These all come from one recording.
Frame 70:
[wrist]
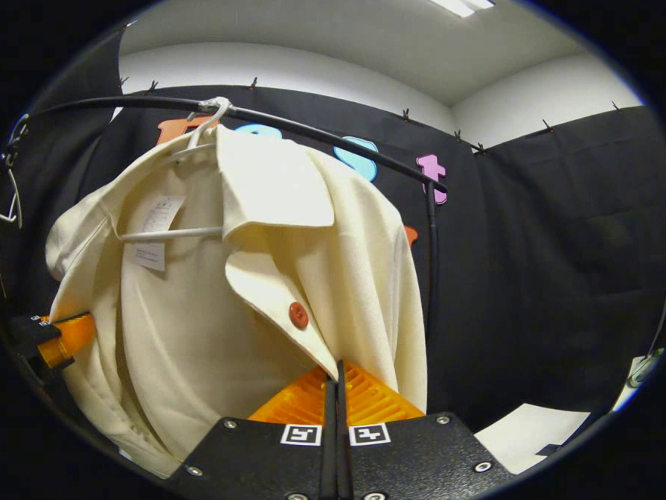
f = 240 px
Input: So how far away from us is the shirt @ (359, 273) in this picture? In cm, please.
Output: 14 centimetres
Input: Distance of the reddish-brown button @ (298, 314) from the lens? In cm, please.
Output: 13 centimetres
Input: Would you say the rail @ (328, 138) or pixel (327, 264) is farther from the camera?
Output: The rail @ (328, 138)
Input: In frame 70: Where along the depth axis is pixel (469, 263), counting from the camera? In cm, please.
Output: 105 centimetres
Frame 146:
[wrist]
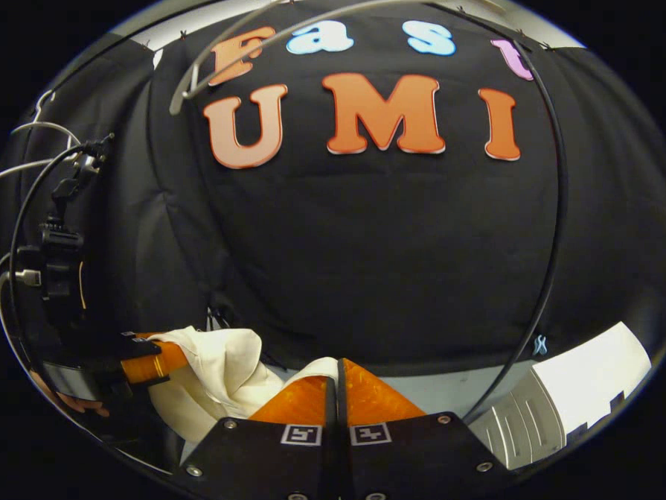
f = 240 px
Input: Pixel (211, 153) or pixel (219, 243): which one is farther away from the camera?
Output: Pixel (219, 243)
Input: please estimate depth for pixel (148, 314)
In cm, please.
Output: 76 centimetres
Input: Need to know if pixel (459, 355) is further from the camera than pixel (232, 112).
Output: Yep
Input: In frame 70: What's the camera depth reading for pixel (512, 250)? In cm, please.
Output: 100 centimetres
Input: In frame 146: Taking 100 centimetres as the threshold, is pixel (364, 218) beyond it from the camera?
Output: Nope
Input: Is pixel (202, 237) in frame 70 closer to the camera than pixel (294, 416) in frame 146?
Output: Nope
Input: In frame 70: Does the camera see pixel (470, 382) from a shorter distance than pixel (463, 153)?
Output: Yep
